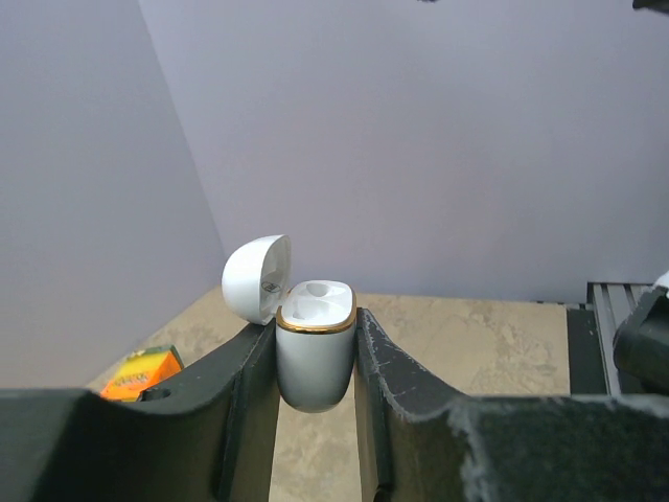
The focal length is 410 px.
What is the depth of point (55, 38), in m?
0.619
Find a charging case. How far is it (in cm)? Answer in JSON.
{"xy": [315, 313], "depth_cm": 11.6}
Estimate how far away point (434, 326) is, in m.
0.626
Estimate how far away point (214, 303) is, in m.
0.841
